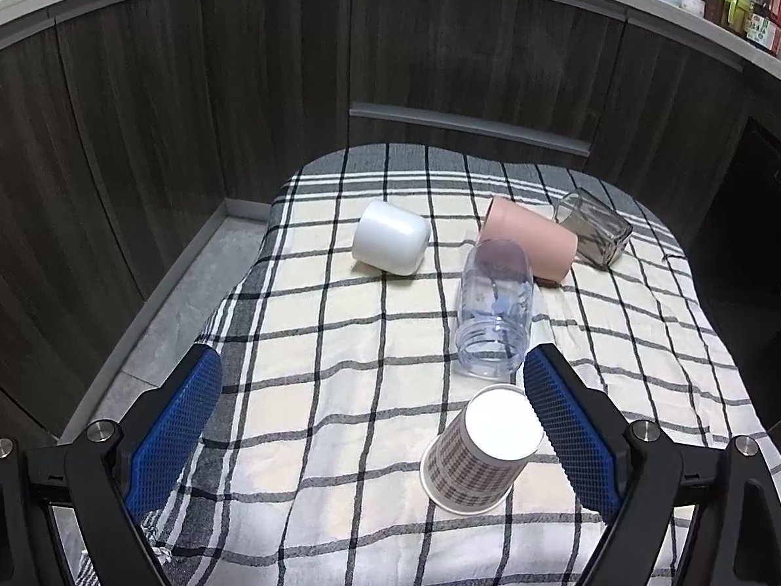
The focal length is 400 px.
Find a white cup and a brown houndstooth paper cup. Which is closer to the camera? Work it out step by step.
White cup: pixel (390, 240), depth ≈ 39.1 cm
Brown houndstooth paper cup: pixel (470, 468), depth ≈ 20.5 cm
Comparison: 20.5 < 39.1
Closer: brown houndstooth paper cup
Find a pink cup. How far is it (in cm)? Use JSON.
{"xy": [550, 246], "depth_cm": 39.5}
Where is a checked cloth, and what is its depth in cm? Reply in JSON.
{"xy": [299, 525], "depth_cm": 22.4}
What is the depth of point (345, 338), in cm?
36.0
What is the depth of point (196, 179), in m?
1.003
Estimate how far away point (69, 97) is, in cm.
51.4
